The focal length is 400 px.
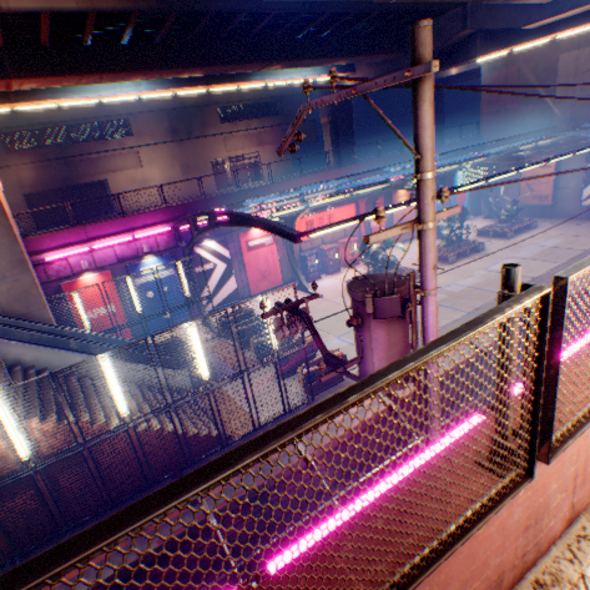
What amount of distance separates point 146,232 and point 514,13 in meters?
24.2

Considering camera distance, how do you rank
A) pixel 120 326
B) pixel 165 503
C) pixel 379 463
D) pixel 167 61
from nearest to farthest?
pixel 165 503
pixel 379 463
pixel 120 326
pixel 167 61

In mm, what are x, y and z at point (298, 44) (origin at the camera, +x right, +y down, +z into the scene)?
(175, -15196, 25373)

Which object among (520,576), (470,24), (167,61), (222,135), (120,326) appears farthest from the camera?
(222,135)

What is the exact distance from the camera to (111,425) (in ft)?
36.4

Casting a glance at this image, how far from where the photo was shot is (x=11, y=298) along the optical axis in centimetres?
1639

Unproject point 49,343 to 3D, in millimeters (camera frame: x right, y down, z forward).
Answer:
(-9688, 1956, 15297)

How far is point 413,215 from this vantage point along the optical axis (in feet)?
115

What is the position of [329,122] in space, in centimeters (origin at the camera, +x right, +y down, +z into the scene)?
(331, -1651, 3991)

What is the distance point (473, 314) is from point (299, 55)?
18.7m

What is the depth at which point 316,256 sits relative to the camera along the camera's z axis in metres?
28.9

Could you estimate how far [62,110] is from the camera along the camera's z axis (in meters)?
36.8

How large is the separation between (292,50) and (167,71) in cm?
806

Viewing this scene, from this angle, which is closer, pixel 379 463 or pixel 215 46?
pixel 379 463

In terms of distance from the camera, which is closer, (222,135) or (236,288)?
(236,288)

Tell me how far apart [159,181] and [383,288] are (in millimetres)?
42033

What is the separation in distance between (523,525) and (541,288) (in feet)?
5.55

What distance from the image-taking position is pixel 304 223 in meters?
28.7

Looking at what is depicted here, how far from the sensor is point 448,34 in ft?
89.6

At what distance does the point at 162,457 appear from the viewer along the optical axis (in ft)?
40.9

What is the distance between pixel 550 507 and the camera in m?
2.75

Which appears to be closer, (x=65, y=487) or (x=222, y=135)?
(x=65, y=487)

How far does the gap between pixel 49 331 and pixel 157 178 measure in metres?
29.3
